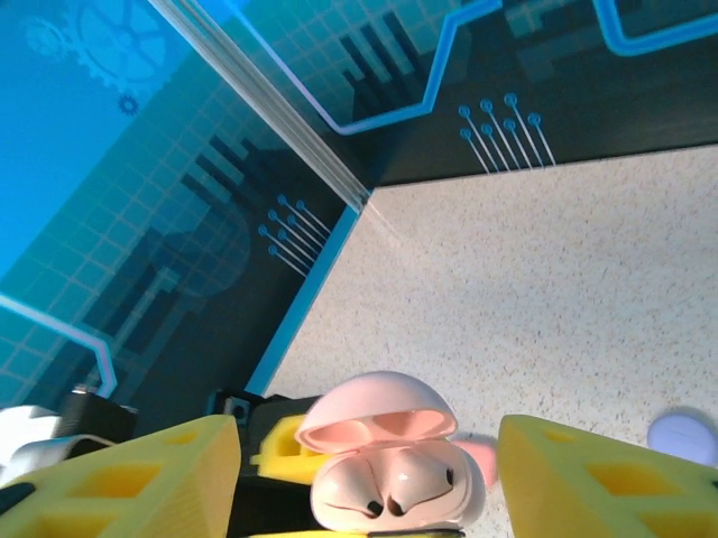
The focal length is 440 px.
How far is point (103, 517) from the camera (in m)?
0.06
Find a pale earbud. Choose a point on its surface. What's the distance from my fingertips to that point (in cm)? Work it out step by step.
Where the fingertips would meet: at (367, 436), depth ~ 9.3 cm
Pale earbud: at (348, 487), depth ~ 11.9 cm
Ahead = object depth - fingertip depth = 11.9 - 9.3 = 2.6 cm
Right of the fingertips ~ -0.5 cm
Down from the fingertips ~ 2.3 cm
Distance = sqrt(ahead**2 + right**2 + down**2) = sqrt(2.6**2 + (-0.5)**2 + 2.3**2) = 3.5 cm
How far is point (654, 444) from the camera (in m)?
0.37
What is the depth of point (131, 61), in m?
0.67
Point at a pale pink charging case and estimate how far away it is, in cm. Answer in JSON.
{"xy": [395, 475], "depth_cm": 11.6}
